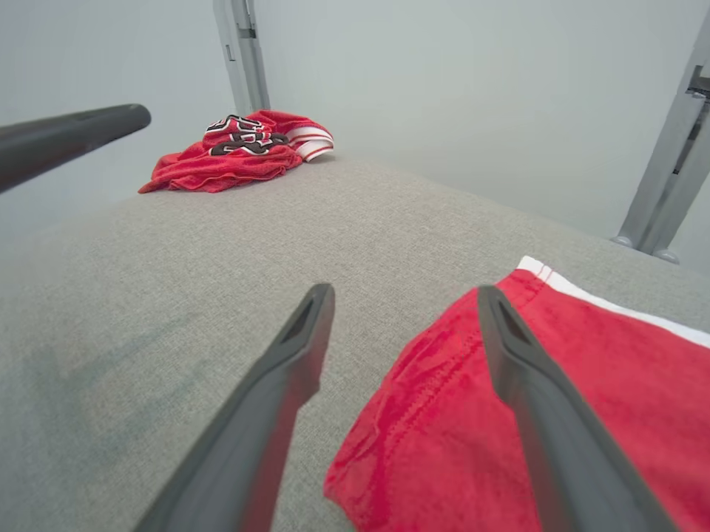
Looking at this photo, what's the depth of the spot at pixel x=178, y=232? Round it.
38 centimetres.
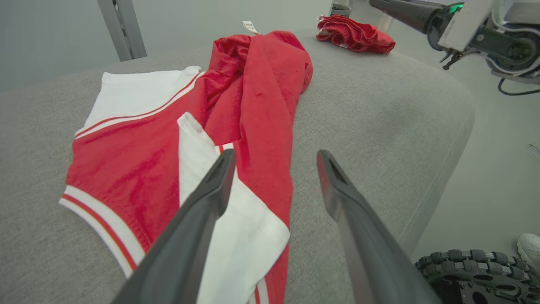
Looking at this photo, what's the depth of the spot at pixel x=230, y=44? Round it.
27 centimetres.
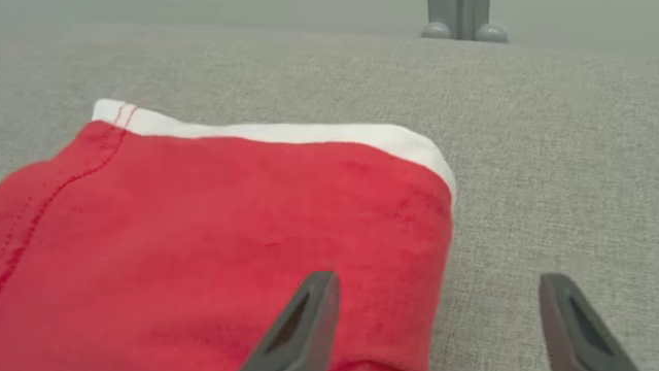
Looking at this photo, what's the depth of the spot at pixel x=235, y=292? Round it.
13 centimetres.
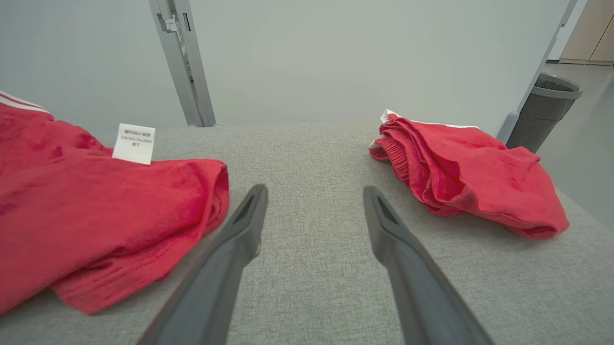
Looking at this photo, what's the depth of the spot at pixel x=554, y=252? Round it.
19 centimetres.
